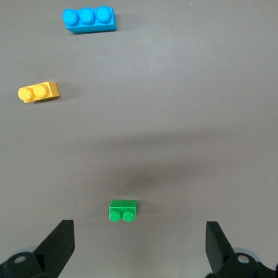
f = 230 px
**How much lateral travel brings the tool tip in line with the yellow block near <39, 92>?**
left: 0.226 meters

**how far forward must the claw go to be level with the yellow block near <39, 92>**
0.301 meters

